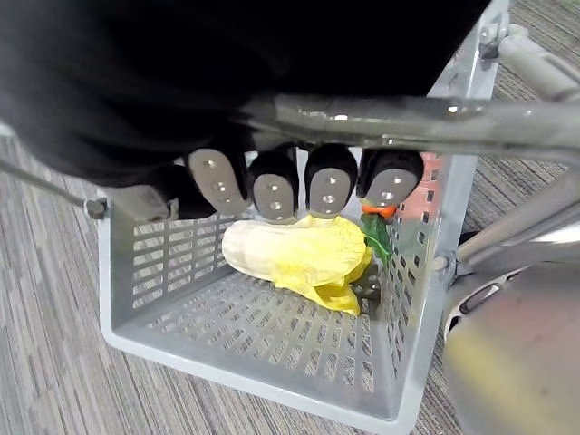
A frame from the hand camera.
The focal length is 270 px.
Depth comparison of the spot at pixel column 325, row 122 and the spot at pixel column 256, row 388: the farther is the spot at pixel column 256, row 388.
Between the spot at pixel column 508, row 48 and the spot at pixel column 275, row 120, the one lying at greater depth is the spot at pixel column 508, row 48.
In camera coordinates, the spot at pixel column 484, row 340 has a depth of 9 cm.
